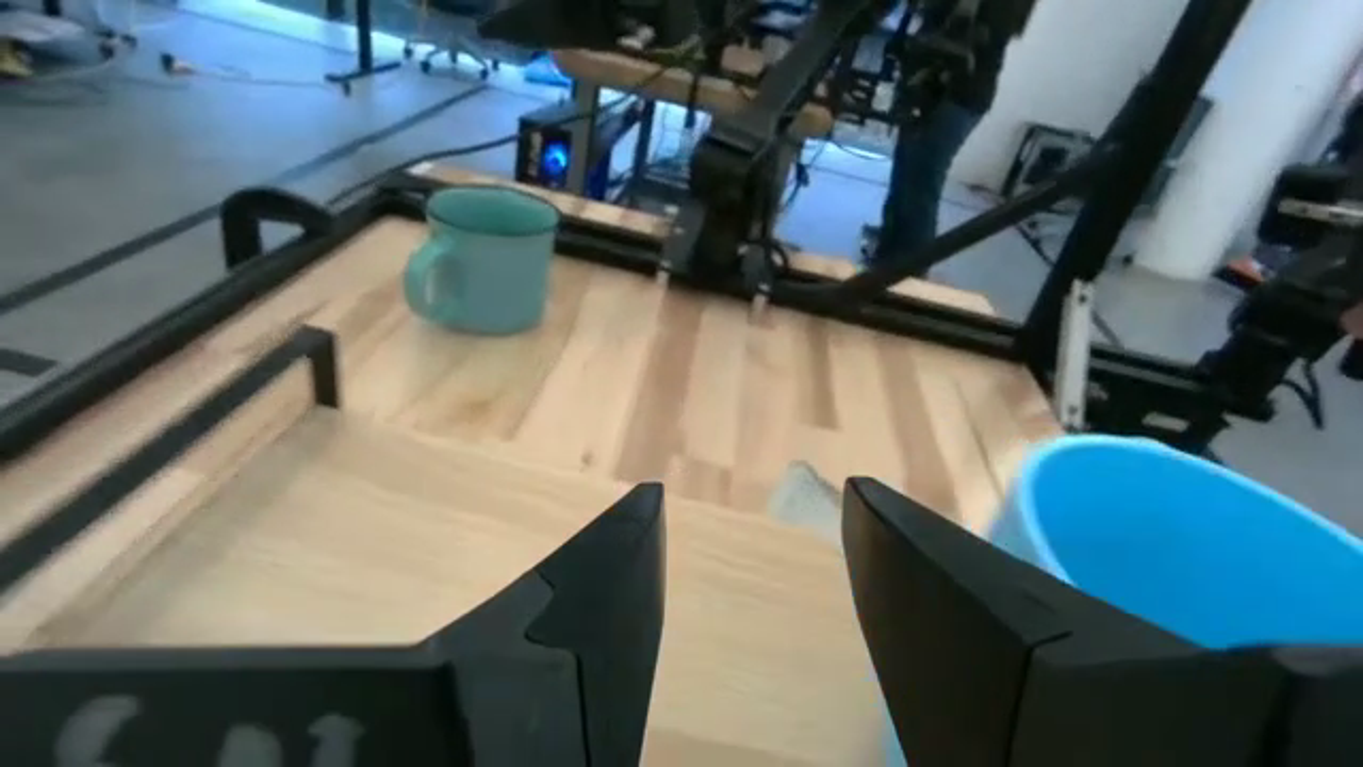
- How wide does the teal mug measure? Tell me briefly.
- I'd estimate 10.1 cm.
